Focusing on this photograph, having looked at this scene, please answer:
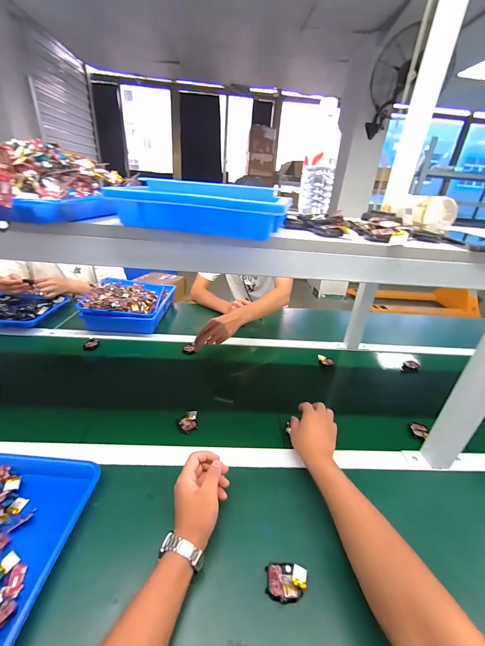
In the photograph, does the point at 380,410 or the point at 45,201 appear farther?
the point at 380,410

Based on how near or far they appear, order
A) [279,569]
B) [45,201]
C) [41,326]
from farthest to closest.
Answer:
[41,326] → [279,569] → [45,201]

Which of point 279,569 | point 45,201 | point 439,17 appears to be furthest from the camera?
point 439,17

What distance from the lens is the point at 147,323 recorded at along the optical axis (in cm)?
87.4

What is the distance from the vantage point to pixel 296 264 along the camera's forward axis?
1.274 feet

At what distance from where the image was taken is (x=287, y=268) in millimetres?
391

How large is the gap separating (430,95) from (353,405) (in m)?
0.874

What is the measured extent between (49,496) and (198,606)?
0.276 meters

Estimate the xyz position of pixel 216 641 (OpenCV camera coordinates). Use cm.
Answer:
(-3.0, 37.1, 31.4)

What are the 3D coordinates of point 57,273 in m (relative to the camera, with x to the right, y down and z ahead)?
(-0.790, -0.214, 1.151)

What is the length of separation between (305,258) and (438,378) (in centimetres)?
62.9

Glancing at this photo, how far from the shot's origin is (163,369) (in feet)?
2.672

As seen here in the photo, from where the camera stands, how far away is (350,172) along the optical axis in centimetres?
225.2

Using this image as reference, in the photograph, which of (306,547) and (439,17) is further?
(439,17)

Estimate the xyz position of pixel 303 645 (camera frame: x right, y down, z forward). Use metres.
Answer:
(0.071, 0.377, 0.315)

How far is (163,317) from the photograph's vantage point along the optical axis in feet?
3.283

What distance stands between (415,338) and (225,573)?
2009 mm

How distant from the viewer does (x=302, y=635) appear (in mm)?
321

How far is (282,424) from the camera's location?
1.958ft

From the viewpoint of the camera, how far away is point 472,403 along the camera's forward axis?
0.457 metres

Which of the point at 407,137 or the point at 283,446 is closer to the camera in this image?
the point at 283,446

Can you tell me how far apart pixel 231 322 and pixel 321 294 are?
2227 mm

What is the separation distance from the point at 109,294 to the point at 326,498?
2.896 ft
